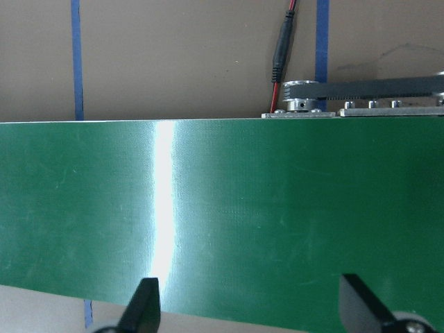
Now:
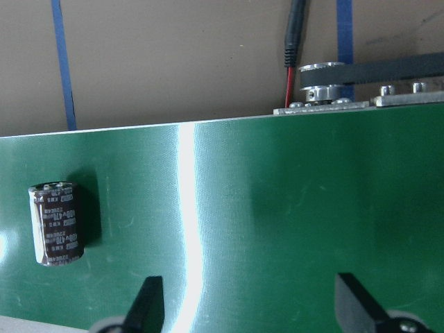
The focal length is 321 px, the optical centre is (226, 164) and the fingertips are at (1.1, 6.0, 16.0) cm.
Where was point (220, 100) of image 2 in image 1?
[215, 104]
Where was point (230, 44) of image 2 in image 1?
[227, 60]
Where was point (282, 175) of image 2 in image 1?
[263, 167]
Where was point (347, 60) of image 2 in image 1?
[321, 79]
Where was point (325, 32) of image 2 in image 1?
[306, 57]
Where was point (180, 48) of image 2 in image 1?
[183, 59]
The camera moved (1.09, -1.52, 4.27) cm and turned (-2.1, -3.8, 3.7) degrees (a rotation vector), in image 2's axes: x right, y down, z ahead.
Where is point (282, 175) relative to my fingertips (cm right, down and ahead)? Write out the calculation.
Same point in image 1: (263, 167)
Lens distortion: small
Without the rotation = (263, 167) rotated by (2.1, 3.8, -3.7) degrees = (285, 152)
Parallax in y = 152 − 175 = -23 px
Pixels from centre = 152 − 164 = -12 px
Depth = (focal length × move down − pixels from centre × move ahead) / parallax = (321 × (-1.52) − (-12) × 4.27) / (-23) = (-487.92 − (-51.24)) / (-23) = -436.68 / (-23) = 19.0 cm
Right of the camera = (x − centre x) × depth / focal length = (282 − 226) × 19.0 / 321 = 3.3 cm
Down from the camera = (y − centre y) × depth / focal length = (175 − 164) × 19.0 / 321 = 0.7 cm
Offset = (right, down, depth) − fingertips = (3.3, 0.7, 19.0) − (1.1, 6.0, 16.0) = (2.2, -5.3, 3.0) cm
Is that point where the fingertips would close? no
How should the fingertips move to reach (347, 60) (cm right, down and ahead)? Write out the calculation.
Same point in image 1: (321, 79)
Lens distortion: small
Without the rotation = (321, 79) rotated by (2.1, 3.8, -3.7) degrees = (340, 57)
Parallax in x = 340 − 347 = -7 px, too small to triangulate
Depth by eye ≈ 22.0 cm
Right of the camera = (x − centre x) × depth / focal length = (347 − 226) × 22.0 / 321 = 8.3 cm
Down from the camera = (y − centre y) × depth / focal length = (60 − 164) × 22.0 / 321 = -7.1 cm
Offset = (right, down, depth) − fingertips = (8.3, -7.1, 22.0) − (1.1, 6.0, 16.0) = (7.2, -13.1, 6.0) cm
Is that point where the fingertips would close? no
